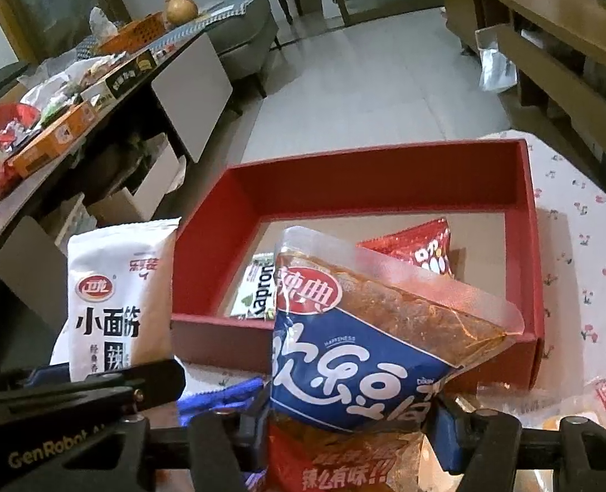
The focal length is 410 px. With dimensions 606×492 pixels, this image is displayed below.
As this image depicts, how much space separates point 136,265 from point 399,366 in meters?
0.120

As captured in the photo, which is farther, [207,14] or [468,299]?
[207,14]

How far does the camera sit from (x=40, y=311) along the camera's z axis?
507 millimetres

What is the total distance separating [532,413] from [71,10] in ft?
10.781

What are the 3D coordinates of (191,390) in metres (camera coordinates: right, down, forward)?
(-0.093, 0.114, 0.313)

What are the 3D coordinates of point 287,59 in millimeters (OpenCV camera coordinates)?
(-104, -991, 2048)

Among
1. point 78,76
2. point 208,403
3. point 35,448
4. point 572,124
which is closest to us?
point 35,448

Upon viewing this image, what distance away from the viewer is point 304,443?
4.33 inches

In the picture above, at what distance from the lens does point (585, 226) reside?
0.289m

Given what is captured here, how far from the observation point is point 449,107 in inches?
43.19

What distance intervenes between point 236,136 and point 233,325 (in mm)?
1280

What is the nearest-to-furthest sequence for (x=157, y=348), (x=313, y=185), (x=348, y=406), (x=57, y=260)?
(x=348, y=406) < (x=157, y=348) < (x=313, y=185) < (x=57, y=260)

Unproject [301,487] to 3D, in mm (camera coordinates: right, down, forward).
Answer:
(-2, 72, 109)

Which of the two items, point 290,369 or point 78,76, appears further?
point 78,76

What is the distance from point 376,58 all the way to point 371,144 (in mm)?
777

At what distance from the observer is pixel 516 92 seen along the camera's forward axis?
775 millimetres

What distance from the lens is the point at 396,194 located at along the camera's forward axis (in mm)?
365

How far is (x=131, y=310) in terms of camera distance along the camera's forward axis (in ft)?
0.548

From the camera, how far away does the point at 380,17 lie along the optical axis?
2225mm

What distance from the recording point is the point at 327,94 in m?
1.444

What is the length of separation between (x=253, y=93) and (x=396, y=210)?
1564mm

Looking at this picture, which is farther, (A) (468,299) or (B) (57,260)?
(B) (57,260)

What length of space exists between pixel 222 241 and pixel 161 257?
23.0cm
